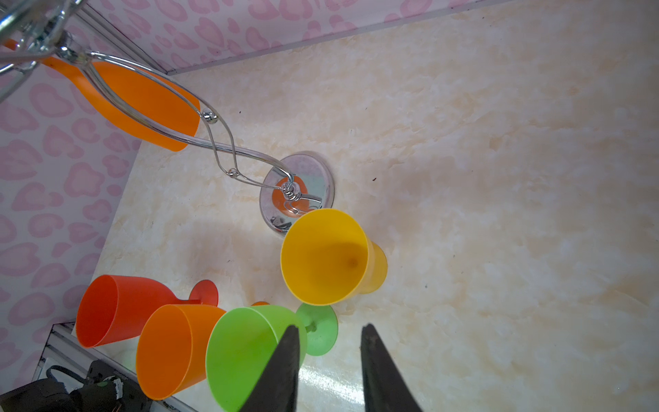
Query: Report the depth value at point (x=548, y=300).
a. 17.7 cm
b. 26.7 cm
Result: b
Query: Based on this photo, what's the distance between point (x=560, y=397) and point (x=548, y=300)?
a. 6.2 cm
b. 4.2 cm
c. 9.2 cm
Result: c
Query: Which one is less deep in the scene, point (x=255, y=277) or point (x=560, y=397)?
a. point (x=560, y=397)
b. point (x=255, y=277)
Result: a
